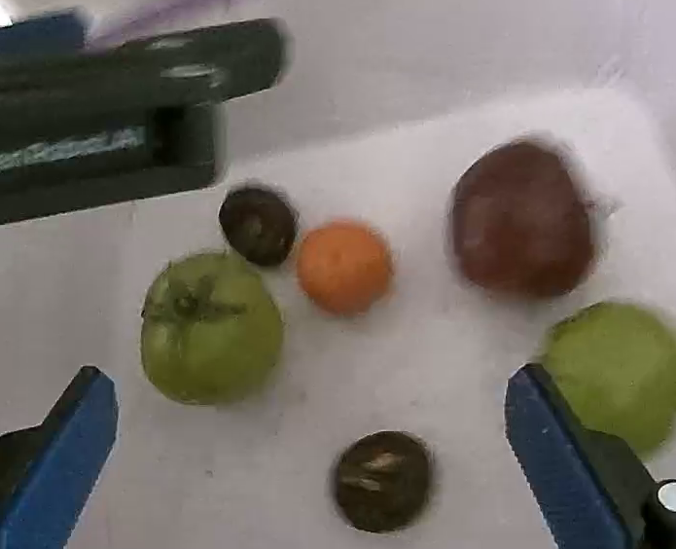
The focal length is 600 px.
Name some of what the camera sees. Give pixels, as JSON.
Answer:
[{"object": "white box", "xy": [504, 44]}]

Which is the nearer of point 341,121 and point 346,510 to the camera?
point 346,510

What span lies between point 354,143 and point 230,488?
183 mm

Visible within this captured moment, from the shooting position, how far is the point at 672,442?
0.21 m

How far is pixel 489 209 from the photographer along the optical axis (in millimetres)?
219

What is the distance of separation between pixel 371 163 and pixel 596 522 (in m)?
0.25

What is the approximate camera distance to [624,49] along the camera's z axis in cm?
24.9

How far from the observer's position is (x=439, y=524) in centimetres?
23.4

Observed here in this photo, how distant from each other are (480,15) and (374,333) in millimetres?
153

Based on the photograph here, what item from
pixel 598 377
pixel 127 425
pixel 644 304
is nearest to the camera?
pixel 598 377

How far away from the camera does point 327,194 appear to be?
1.018 feet

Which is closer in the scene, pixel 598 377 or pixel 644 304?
pixel 598 377

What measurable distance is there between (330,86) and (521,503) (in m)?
0.21

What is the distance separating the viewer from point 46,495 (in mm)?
77

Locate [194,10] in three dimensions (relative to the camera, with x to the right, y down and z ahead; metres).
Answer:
(-0.065, -0.118, 0.246)

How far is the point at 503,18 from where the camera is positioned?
247mm

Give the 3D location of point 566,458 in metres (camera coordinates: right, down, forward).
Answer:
(0.036, 0.030, 0.087)

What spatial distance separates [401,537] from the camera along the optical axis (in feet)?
0.78
